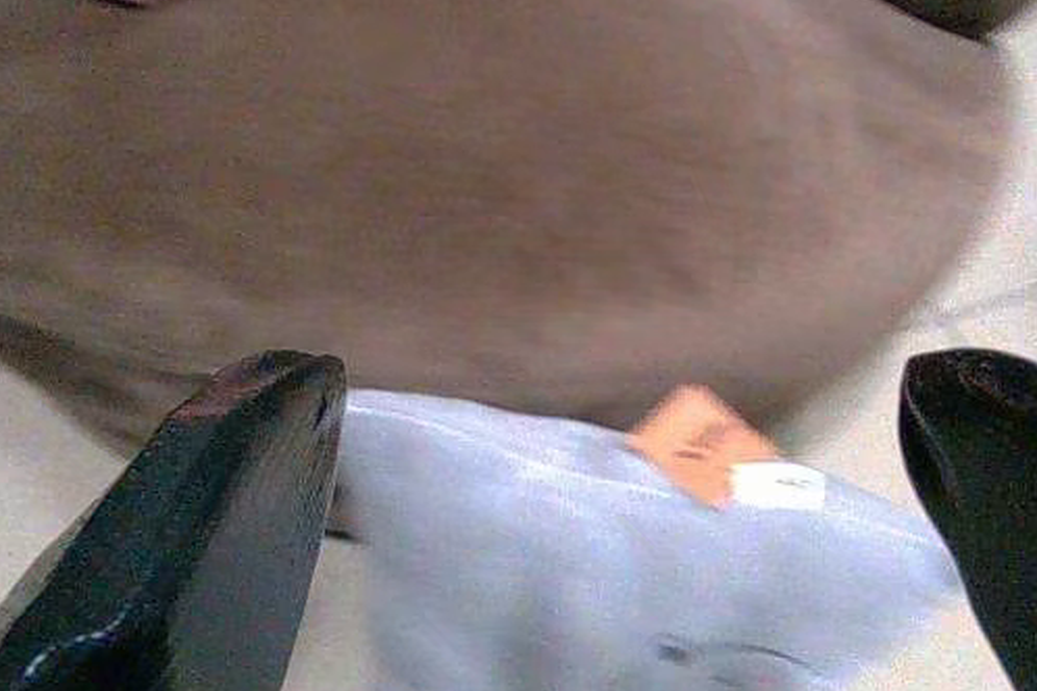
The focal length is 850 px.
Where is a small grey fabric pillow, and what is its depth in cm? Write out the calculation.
Location: (588, 633)
Edge pixels: (370, 598), (870, 661)
Apparent size = sqrt((870 - 370)**2 + (661 - 598)**2) = 504 px
Physical size ~ 22.1 cm
Depth = focal length * physical size / apparent size = 850 * 22.1 / 504 = 37.3 cm
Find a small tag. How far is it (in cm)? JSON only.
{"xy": [690, 436], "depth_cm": 37.4}
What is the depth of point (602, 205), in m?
0.41
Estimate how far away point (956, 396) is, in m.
0.09
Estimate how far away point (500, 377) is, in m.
0.39
